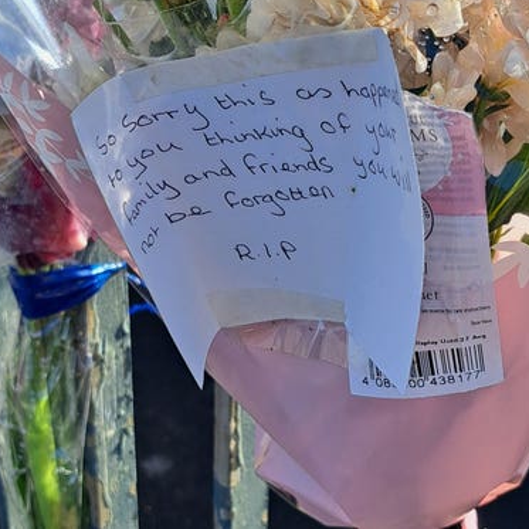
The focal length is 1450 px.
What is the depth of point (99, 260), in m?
0.954
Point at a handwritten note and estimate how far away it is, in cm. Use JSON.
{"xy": [268, 189], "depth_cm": 60.5}
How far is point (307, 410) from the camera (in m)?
0.651
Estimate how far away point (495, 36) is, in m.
0.599
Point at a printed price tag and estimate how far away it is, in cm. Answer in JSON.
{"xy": [446, 268], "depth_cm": 61.1}
